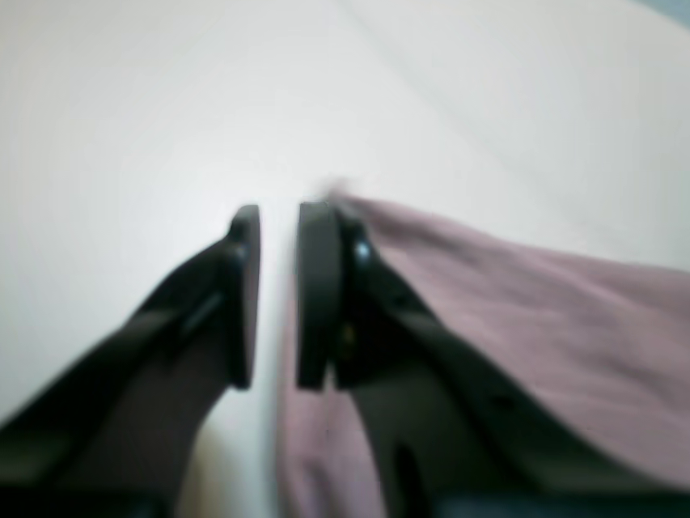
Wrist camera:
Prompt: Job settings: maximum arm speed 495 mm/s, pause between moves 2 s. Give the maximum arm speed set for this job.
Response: The maximum arm speed is 495 mm/s.

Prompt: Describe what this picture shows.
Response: A blurry close-up shows two dark gripper fingers over a dusty pink piece of fabric lying on a pale, whitish surface.

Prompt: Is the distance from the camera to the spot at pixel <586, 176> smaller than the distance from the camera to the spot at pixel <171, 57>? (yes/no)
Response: no

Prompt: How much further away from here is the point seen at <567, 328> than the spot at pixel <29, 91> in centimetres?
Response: about 6.3 cm

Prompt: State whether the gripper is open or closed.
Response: The gripper is slightly open, with a narrow gap between its fingers.

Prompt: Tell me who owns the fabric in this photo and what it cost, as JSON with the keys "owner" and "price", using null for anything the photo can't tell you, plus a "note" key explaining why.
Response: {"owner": null, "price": null, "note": "The photo doesn't show who owns the fabric or what it cost."}

